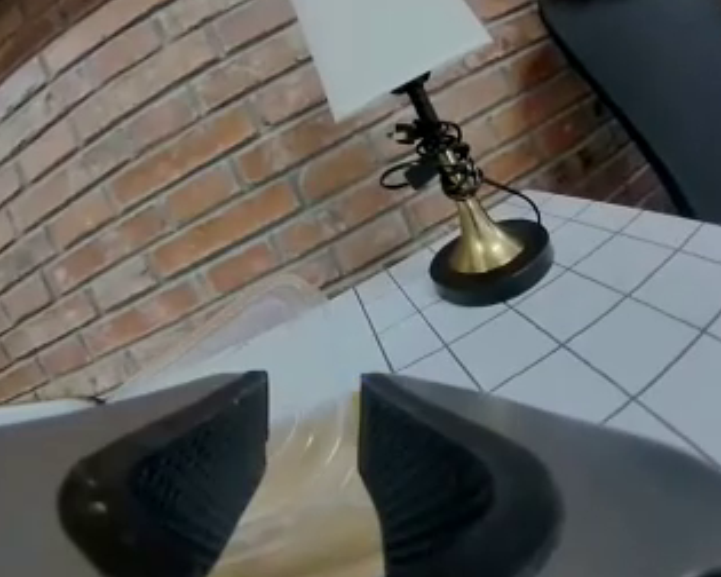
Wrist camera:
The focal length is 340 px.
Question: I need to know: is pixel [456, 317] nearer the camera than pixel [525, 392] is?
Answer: no

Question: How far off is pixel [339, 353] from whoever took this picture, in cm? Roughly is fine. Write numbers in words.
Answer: thirty-seven centimetres

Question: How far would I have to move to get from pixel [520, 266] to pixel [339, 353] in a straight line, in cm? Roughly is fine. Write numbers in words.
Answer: twenty centimetres

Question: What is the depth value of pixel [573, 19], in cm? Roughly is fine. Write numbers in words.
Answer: thirty-four centimetres

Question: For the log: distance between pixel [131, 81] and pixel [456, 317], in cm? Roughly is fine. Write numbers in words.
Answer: fifty centimetres

